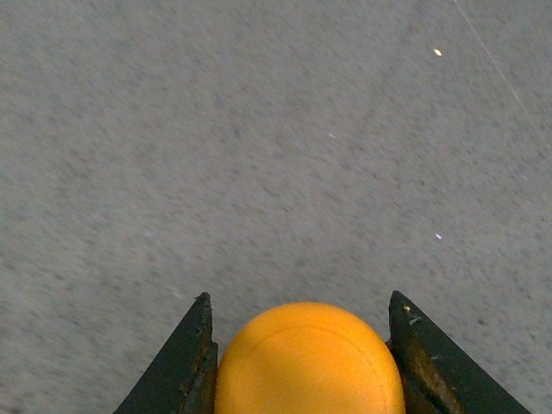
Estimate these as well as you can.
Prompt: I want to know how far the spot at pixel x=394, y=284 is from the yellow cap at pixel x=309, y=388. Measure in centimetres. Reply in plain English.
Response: About 19 centimeters apart.

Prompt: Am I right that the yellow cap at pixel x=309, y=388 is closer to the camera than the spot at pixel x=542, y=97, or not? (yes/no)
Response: Yes

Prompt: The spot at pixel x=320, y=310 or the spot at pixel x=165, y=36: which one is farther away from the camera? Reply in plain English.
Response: Probably the spot at pixel x=165, y=36.

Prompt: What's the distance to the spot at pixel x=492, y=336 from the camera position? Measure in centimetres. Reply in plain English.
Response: 25 centimeters, roughly.

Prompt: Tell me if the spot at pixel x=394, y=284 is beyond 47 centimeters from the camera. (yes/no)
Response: No

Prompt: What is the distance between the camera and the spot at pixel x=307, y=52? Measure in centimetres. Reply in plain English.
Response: Somewhere near 36 centimeters.

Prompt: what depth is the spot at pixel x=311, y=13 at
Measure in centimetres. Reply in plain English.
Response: 38 centimeters or so.

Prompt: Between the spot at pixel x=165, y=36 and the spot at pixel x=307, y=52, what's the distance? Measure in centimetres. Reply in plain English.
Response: About 11 centimeters.

